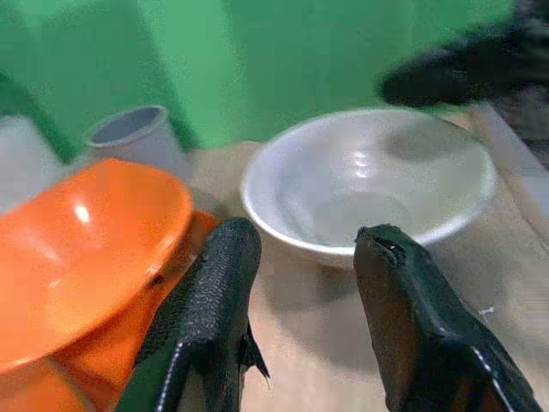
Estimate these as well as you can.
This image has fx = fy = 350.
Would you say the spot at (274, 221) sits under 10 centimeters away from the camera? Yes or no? No
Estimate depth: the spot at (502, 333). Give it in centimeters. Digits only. 19.5
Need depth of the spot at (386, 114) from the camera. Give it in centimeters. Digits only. 28.3
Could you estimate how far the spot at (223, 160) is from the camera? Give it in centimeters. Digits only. 39.8
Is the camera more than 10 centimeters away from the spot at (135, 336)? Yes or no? Yes
